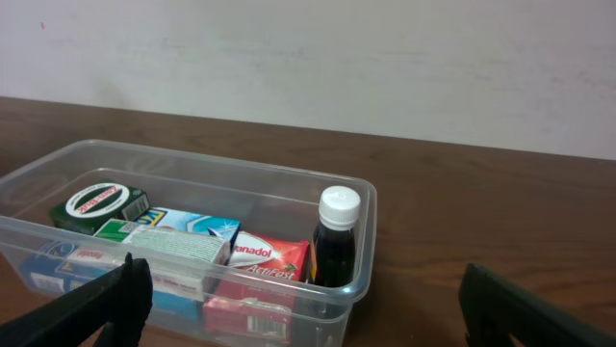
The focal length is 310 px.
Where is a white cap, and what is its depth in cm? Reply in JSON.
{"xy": [339, 205], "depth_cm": 22.4}
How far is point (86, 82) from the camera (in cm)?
67.5
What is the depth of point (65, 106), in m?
0.712
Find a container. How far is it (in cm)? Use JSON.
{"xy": [264, 194], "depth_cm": 32.4}
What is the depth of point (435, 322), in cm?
27.2
